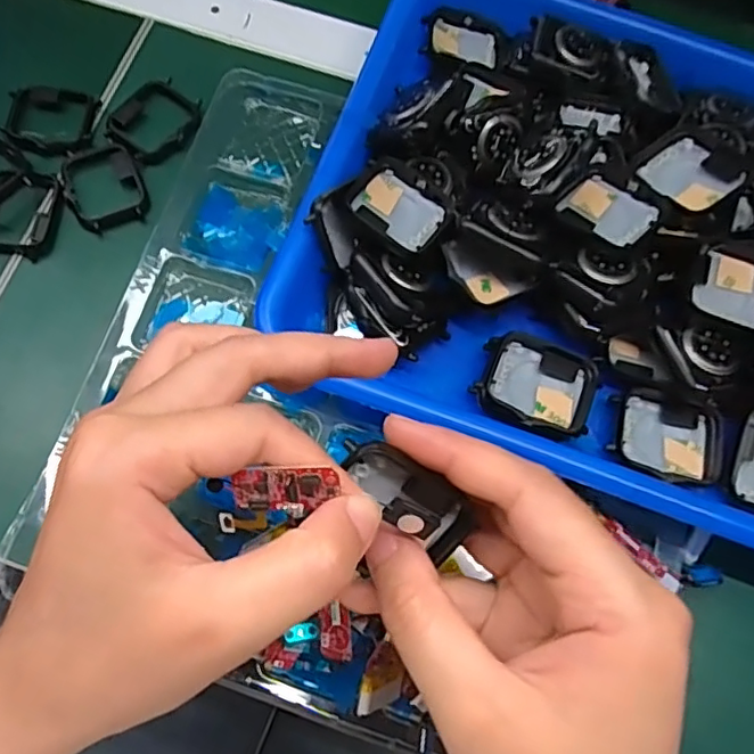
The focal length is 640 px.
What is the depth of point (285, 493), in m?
0.170
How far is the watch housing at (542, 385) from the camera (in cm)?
27.1
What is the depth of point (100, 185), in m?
0.317
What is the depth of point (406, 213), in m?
0.274
